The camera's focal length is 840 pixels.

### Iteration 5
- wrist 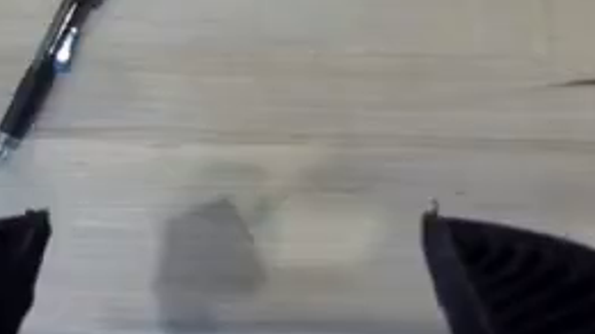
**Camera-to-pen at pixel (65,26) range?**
39.7 cm


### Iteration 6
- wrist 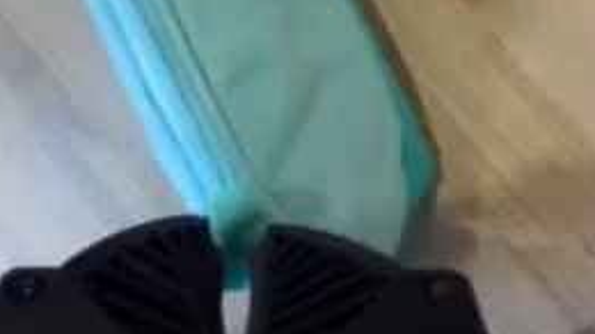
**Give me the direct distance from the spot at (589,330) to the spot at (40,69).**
23.0 cm

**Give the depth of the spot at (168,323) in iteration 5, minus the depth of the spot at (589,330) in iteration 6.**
11.1 cm

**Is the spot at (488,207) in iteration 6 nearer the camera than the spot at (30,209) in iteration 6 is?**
yes

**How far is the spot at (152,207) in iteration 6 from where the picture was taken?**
32.8 cm

